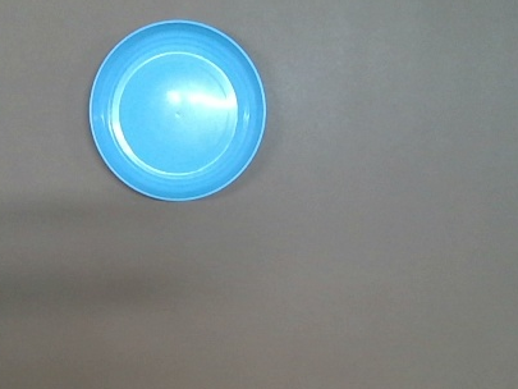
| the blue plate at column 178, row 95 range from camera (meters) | 0.57 |
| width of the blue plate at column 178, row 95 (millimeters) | 196 |
